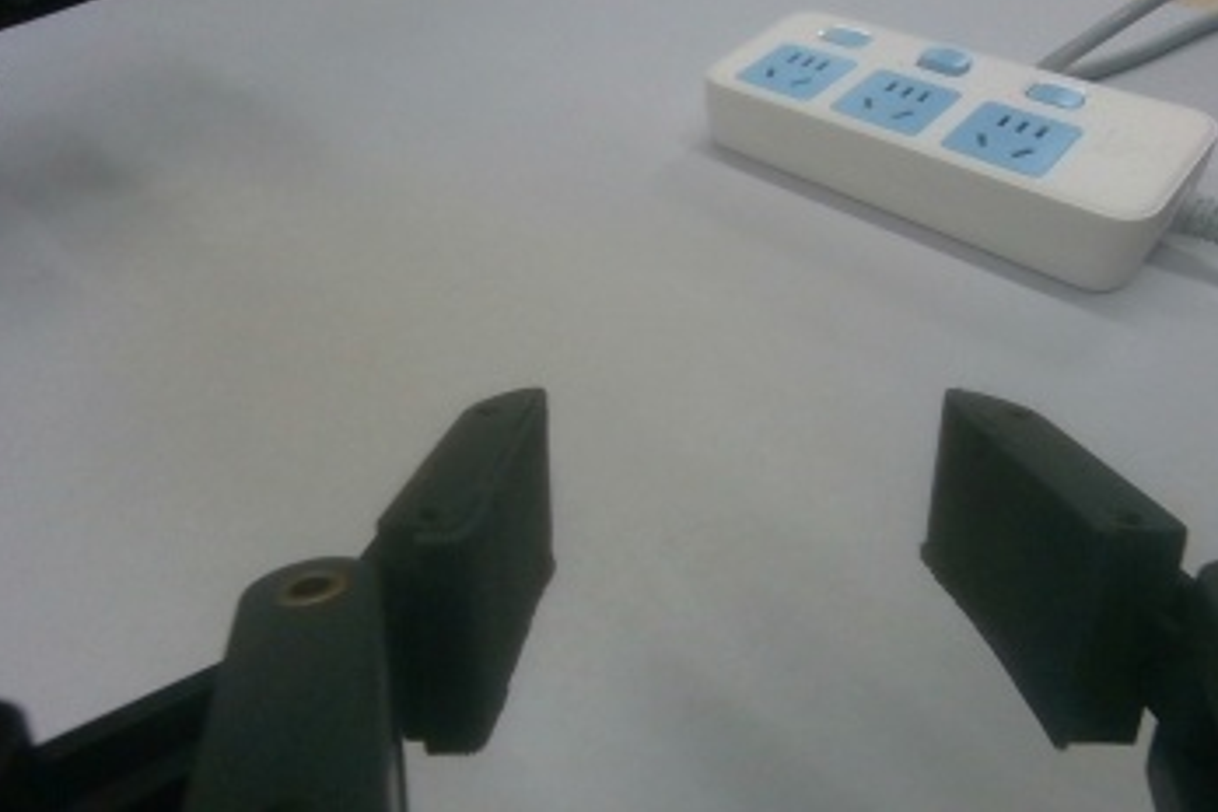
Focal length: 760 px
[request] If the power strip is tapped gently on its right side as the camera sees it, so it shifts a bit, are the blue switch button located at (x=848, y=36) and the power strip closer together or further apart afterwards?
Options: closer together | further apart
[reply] closer together
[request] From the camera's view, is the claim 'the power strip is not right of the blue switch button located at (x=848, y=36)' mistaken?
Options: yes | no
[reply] yes
